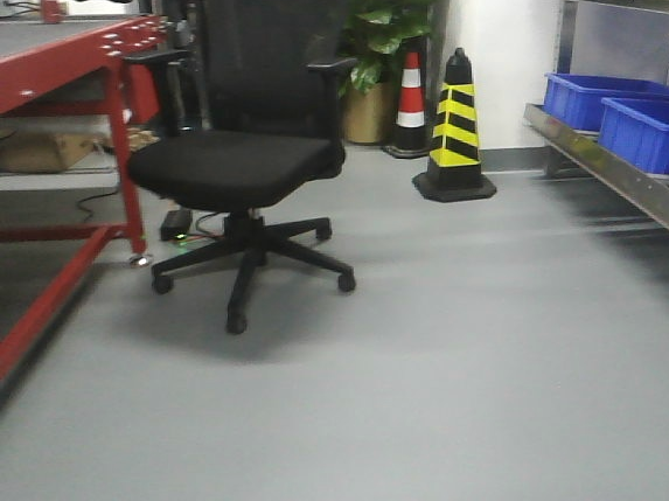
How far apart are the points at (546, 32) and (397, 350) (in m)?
1.682
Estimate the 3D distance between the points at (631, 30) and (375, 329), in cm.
189.0
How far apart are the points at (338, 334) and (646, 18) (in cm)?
202.4
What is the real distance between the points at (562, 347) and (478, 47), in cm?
151.5
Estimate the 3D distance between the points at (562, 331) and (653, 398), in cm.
30.0
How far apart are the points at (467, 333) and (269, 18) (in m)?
1.184
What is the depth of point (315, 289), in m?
1.796
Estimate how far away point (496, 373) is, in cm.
146.1
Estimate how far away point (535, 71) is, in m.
2.591
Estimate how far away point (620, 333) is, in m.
1.547
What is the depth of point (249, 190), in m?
1.503
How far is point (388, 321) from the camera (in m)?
1.667
